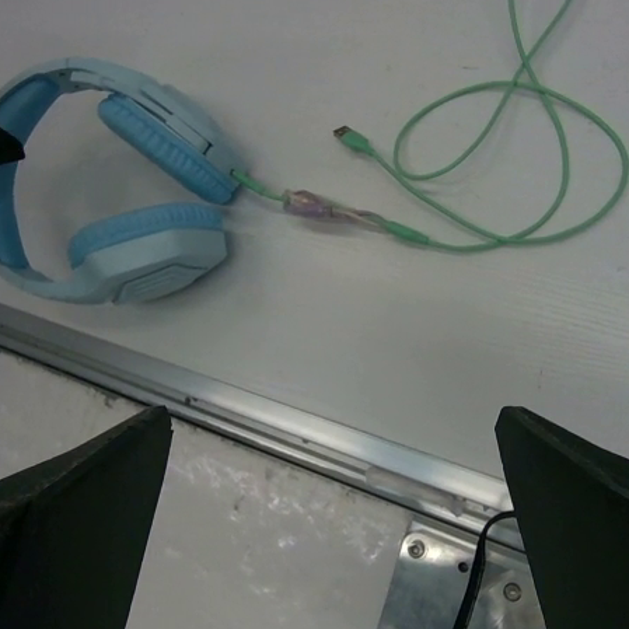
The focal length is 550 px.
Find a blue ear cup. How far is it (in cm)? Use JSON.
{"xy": [122, 115], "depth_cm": 38.6}
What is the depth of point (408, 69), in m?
0.410
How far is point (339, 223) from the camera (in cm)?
41.0
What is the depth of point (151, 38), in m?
0.507
